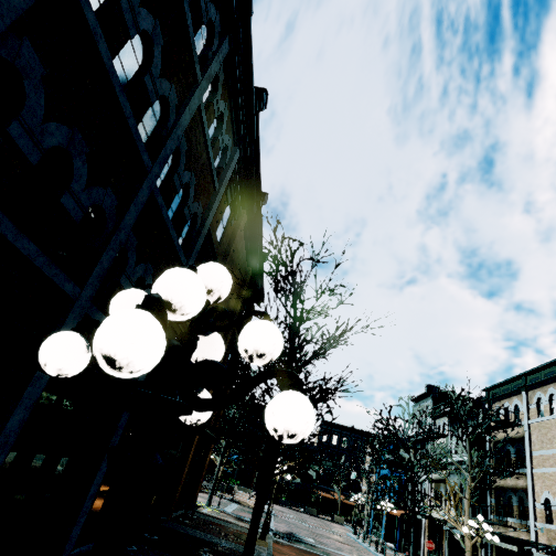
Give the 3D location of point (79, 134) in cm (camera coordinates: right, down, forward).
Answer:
(-245, -176, 432)

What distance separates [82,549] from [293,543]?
50.0 ft

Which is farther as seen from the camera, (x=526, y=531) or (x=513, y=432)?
(x=513, y=432)

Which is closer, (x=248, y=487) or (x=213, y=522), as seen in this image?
(x=213, y=522)

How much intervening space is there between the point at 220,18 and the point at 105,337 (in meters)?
8.78

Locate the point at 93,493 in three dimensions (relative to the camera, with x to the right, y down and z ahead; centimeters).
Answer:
(-347, 403, 624)

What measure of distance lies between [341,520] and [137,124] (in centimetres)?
5237

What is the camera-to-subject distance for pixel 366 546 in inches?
1069

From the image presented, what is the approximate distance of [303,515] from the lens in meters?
40.8

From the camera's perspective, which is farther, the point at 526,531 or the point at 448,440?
the point at 448,440

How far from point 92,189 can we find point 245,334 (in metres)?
4.03

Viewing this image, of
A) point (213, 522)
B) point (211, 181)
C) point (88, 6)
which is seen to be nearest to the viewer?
point (88, 6)

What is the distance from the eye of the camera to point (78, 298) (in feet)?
15.6

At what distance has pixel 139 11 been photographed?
198 inches

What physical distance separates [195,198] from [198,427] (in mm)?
11223

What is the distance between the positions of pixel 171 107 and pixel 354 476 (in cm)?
3012

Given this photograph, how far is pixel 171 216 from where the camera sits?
7.91m

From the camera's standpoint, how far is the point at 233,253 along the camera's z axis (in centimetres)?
1579

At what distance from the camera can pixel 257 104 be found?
41.2ft

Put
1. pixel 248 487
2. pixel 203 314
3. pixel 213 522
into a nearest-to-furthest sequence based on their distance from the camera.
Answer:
pixel 203 314 → pixel 213 522 → pixel 248 487

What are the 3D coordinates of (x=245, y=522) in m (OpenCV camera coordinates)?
(-2.04, 14.81, 20.56)

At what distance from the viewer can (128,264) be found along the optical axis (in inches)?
242

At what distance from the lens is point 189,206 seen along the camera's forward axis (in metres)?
8.24
